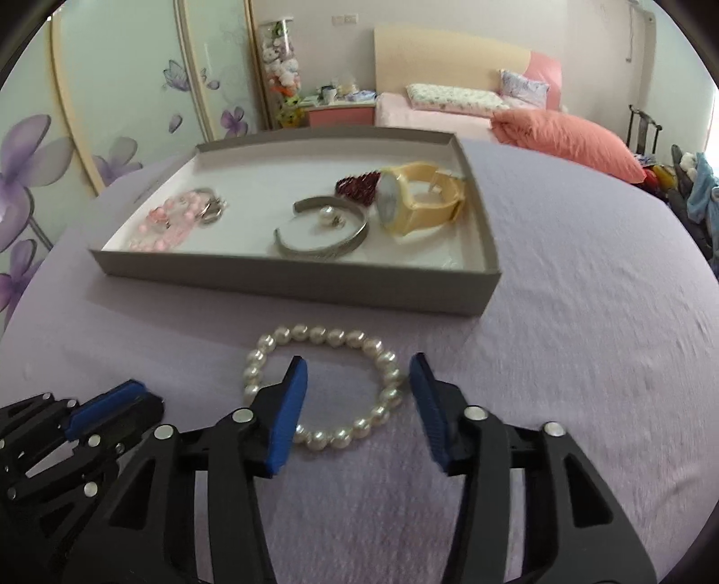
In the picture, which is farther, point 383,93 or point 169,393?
point 383,93

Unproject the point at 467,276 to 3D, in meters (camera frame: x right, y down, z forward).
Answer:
(0.049, -0.007, 0.119)

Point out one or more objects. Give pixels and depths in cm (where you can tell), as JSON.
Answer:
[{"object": "yellow watch", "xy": [420, 200]}, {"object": "silver cuff", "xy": [321, 234], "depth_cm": 19.1}, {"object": "pearl bracelet", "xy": [314, 382]}]

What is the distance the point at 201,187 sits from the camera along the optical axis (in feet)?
0.880

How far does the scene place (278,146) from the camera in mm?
284

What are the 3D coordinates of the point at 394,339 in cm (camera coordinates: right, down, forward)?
(1.8, 2.4, 13.8)

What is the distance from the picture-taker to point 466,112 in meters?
1.326

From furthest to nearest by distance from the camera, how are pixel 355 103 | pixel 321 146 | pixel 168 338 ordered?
pixel 355 103 > pixel 321 146 > pixel 168 338

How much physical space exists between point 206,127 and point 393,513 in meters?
1.680

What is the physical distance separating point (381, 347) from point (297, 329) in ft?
0.146

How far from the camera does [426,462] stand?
0.325ft

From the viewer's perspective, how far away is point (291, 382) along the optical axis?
9.6cm

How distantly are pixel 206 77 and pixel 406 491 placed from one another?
176.4 centimetres

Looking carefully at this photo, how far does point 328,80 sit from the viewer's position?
5.333ft

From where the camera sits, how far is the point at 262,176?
0.261m

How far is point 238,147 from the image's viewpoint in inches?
11.38

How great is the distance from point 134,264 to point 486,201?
297mm

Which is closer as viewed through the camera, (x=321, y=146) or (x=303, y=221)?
(x=303, y=221)
